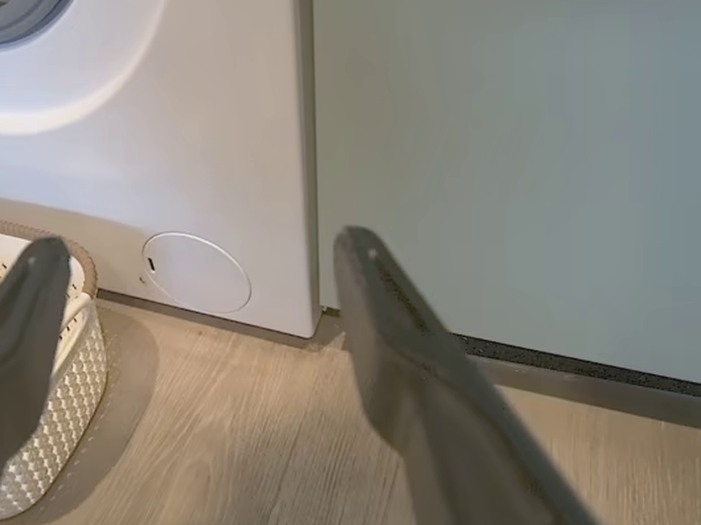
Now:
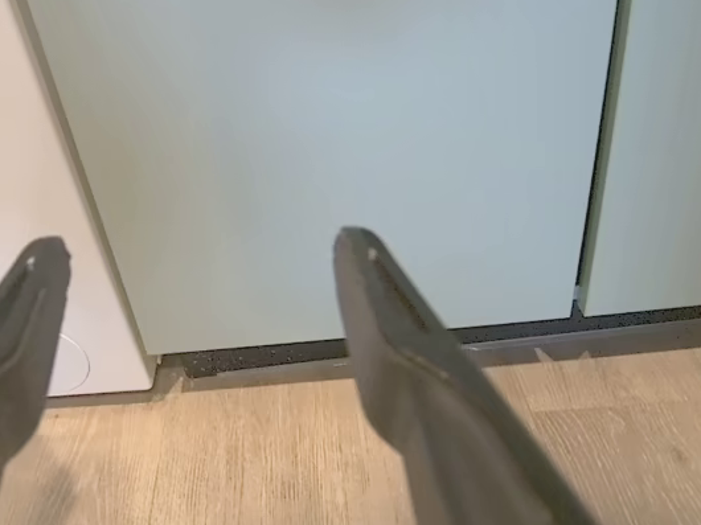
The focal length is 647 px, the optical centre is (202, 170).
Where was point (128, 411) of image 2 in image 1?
[278, 353]
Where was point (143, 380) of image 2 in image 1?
[304, 324]
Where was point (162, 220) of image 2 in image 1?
[391, 162]
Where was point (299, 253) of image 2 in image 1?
[556, 246]
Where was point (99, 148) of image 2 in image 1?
[342, 58]
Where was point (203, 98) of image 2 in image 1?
[506, 21]
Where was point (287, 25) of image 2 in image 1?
out of view
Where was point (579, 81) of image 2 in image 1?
out of view
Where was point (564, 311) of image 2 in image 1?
out of view
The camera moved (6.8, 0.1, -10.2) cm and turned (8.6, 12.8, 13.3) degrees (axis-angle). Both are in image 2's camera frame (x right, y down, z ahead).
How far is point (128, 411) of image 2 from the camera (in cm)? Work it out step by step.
Same point in image 1: (278, 353)
Lens distortion: small
Without the rotation = (278, 353) rotated by (-8.6, -12.8, -13.3) degrees = (188, 454)
Disparity in x = 188 - 128 = 60 px
Pixels from centre = 188 - 202 = -14 px
Depth = (focal length · move right - pixels from centre · move ahead) / disparity = (647 · 6.8 - (-14) · (-10.2)) / 60 = (4399.6 - 142.8) / 60 = 4256.8 / 60 = 70.9 cm
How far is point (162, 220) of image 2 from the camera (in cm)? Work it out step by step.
Same point in image 1: (391, 162)
Lens distortion: small
Without the rotation = (391, 162) rotated by (-8.6, -12.8, -13.3) degrees = (247, 232)
Disparity in x = 247 - 162 = 85 px
Pixels from centre = 247 - 202 = 45 px
Depth = (focal length · move right - pixels from centre · move ahead) / disparity = (647 · 6.8 - 45 · (-10.2)) / 85 = (4399.6 - (-459)) / 85 = 4858.6 / 85 = 57.2 cm
